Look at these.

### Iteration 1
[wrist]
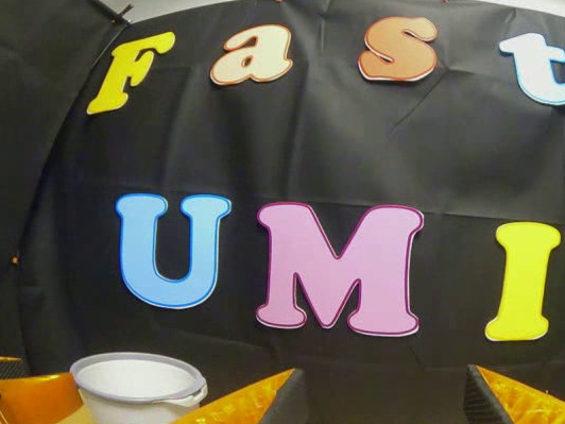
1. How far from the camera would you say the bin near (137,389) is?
49.9 cm
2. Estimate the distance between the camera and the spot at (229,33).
89.1 cm
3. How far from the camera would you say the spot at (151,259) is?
78.2 cm
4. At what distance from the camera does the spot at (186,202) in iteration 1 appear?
78.8 cm
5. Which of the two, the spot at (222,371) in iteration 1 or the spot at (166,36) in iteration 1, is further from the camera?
the spot at (166,36) in iteration 1

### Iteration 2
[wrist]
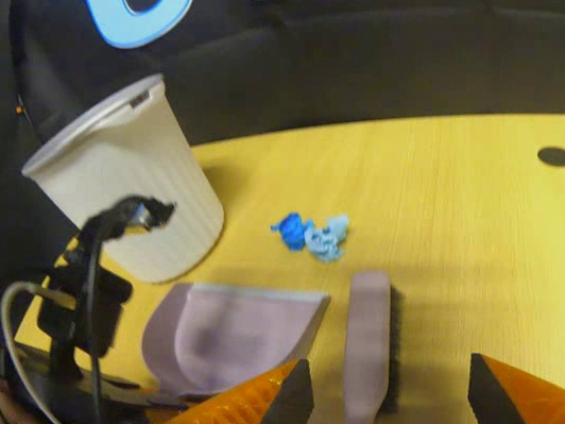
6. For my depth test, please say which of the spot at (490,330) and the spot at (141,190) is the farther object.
the spot at (141,190)
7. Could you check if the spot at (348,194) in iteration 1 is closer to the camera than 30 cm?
no
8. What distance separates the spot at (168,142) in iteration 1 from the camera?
83.4 cm

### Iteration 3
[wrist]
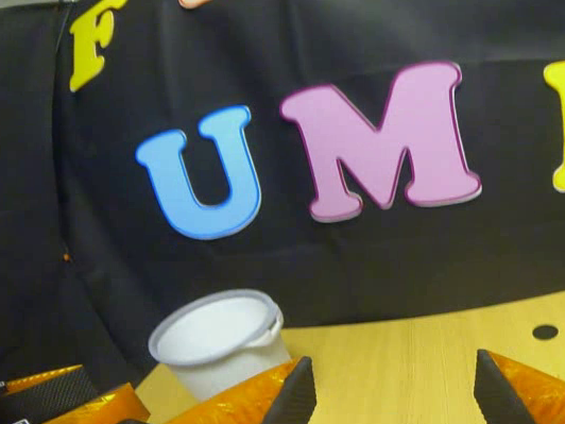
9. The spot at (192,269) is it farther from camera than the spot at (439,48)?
yes
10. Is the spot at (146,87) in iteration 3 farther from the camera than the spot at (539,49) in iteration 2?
yes
